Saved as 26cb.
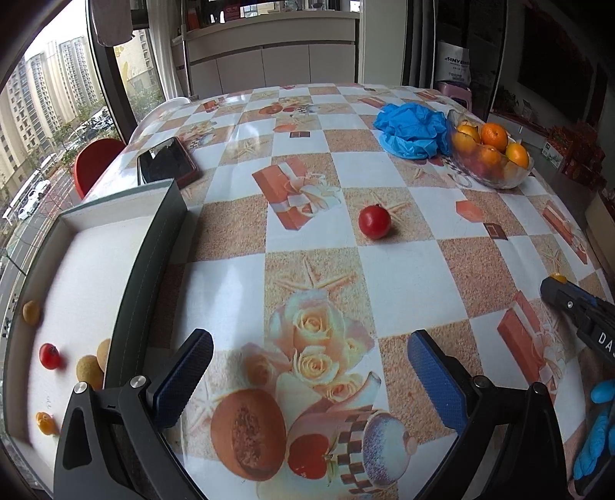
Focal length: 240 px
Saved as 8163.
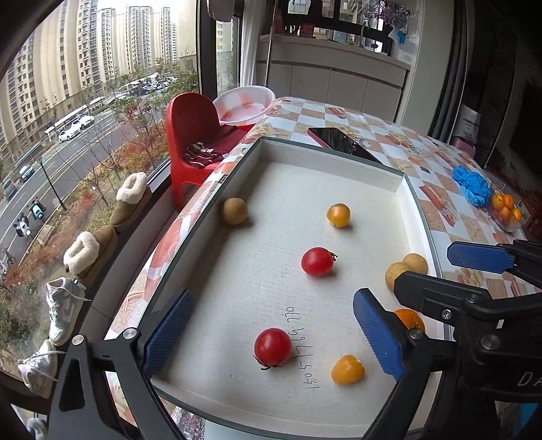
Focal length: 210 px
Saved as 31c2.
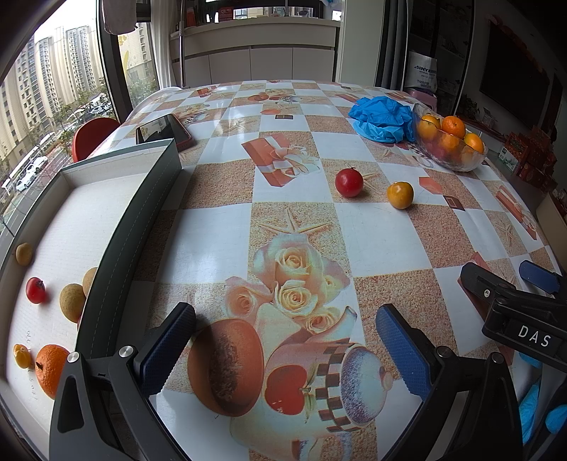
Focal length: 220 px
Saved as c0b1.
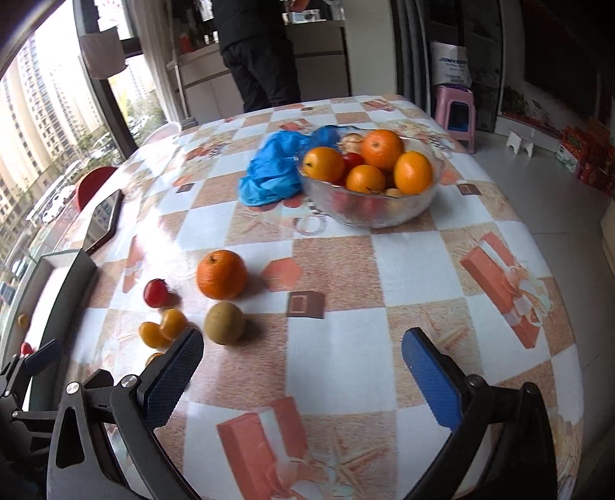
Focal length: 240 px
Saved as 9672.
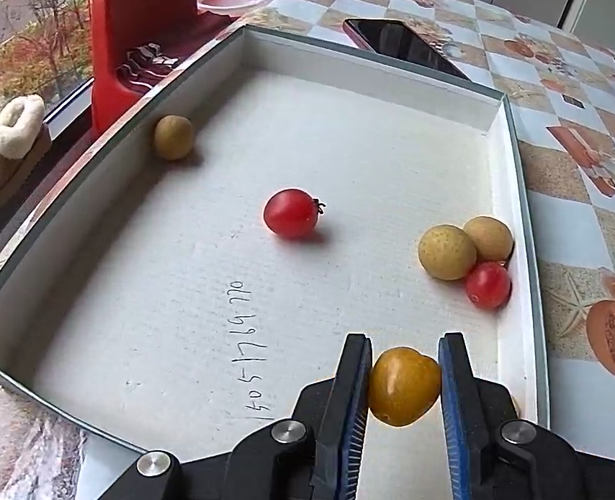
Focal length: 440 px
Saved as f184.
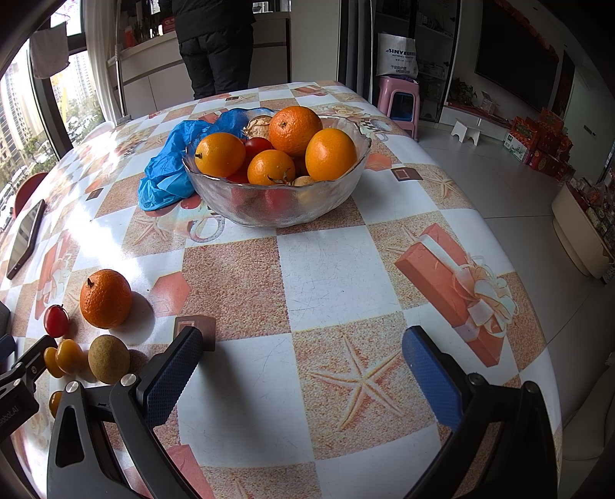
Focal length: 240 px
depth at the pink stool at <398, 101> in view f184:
119 centimeters
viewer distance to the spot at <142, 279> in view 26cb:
12 centimeters
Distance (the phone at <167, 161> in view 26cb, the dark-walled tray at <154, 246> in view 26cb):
17 centimeters
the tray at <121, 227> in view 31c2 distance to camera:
11 centimeters
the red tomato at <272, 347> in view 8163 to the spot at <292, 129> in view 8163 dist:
38 centimeters
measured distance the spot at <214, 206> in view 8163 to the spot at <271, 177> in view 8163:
10 centimeters
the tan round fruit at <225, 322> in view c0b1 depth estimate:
13 centimeters
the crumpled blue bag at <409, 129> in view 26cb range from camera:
22 centimeters
